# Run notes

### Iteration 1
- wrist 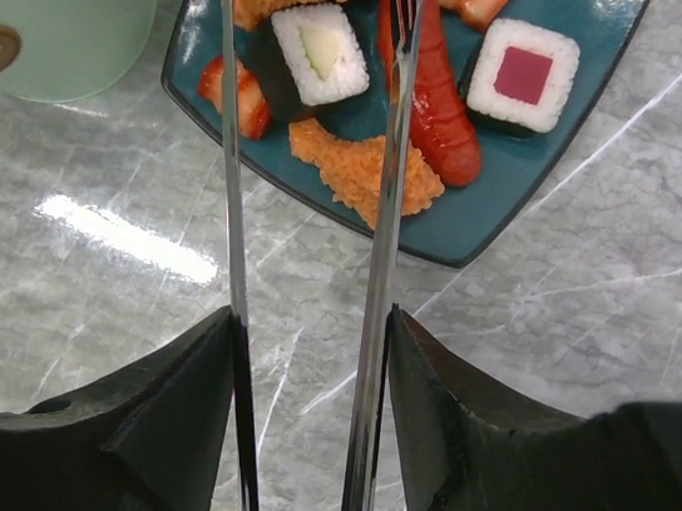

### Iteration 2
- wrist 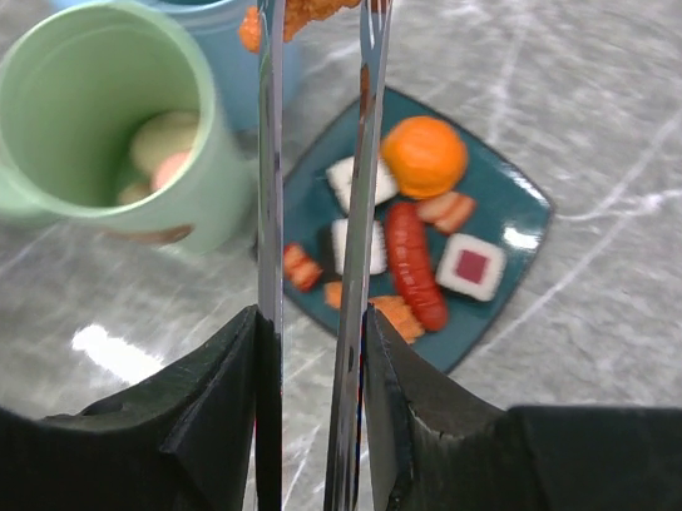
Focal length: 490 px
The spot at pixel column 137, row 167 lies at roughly three hundred forty millimetres from the camera.
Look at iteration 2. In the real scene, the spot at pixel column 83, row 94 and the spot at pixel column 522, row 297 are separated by three hundred thirty-eight millimetres, point to point.
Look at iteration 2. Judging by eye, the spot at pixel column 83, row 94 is two hundred eighty-eight millimetres from the camera.
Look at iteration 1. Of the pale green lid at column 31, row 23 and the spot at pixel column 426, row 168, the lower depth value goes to the pale green lid at column 31, row 23.
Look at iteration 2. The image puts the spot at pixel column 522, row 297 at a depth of three hundred ninety millimetres.
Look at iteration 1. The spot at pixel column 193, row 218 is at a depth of two hundred fifty-two millimetres.
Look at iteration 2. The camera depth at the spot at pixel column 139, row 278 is three hundred seventy-two millimetres.
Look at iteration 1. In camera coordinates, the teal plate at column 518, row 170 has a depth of two hundred thirty-seven millimetres.
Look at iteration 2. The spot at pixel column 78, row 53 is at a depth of two hundred sixty-one millimetres.
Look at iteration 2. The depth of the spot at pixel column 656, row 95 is four hundred nineteen millimetres.
